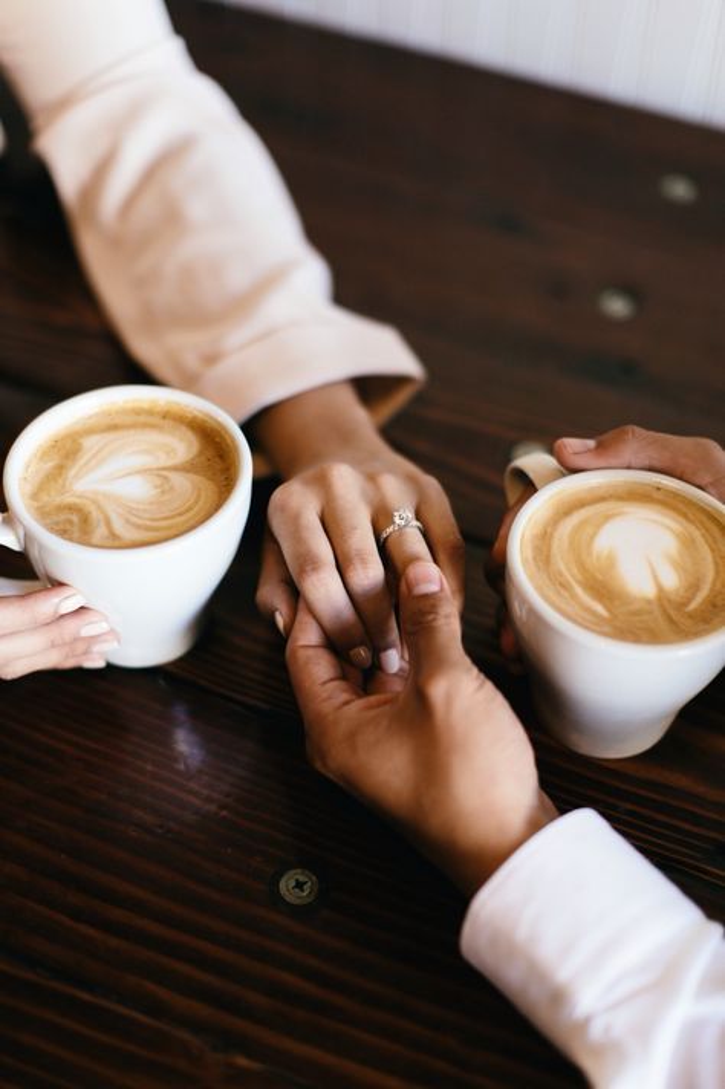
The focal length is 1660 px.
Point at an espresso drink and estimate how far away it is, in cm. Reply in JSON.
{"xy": [130, 474], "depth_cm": 62.6}
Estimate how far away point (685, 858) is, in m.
0.60
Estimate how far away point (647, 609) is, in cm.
58.0
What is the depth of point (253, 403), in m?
0.72
